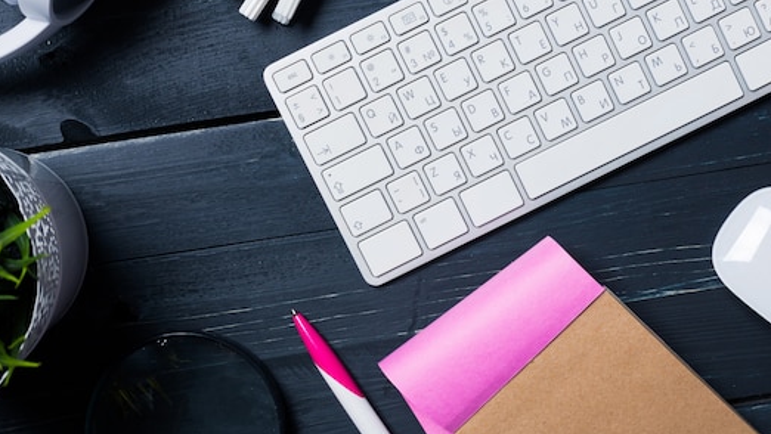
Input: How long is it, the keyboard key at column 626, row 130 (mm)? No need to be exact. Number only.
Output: 109
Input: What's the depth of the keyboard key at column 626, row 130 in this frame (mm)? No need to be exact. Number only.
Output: 704
